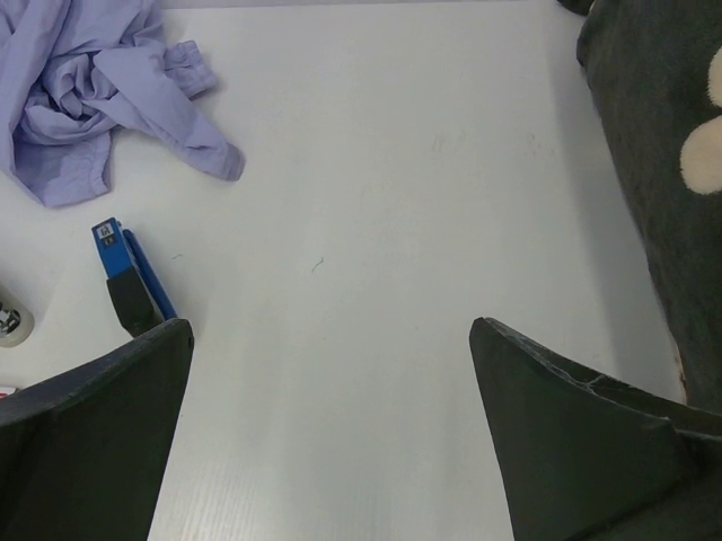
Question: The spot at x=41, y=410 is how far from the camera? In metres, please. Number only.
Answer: 0.075

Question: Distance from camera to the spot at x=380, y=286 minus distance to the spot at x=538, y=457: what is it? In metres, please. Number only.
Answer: 0.318

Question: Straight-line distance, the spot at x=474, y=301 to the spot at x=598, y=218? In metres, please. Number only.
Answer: 0.141

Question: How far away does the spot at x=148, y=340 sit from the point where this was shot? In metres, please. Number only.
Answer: 0.116

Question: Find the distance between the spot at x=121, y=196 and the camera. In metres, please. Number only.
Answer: 0.491

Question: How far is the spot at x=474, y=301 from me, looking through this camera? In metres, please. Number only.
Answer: 0.411

